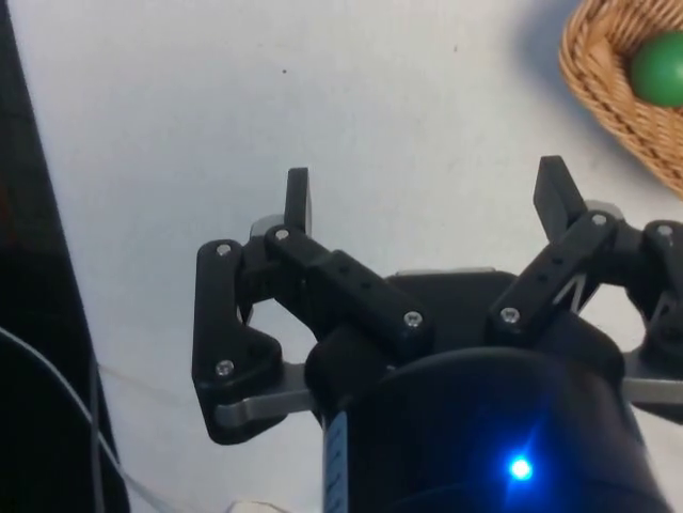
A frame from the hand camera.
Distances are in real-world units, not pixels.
Prompt: Straight-line distance, the spot at pixel x=507, y=218 to the spot at pixel x=238, y=75?
Response: I get 0.223 m.

Prompt: Kindly provide the distance between the spot at pixel x=368, y=241 and the spot at pixel x=331, y=80.
Response: roughly 0.133 m

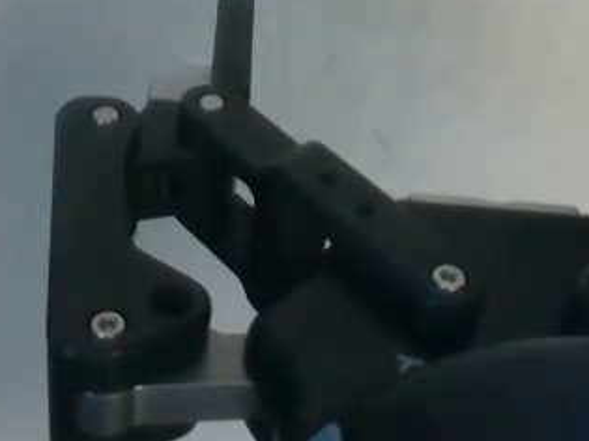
Prompt: Straight-line distance, the spot at pixel x=535, y=10 to the spot at pixel x=550, y=169?
Response: I get 0.064 m.

Prompt: Kindly provide the distance between the spot at pixel x=496, y=86 and the spot at pixel x=442, y=99.
Response: roughly 0.018 m

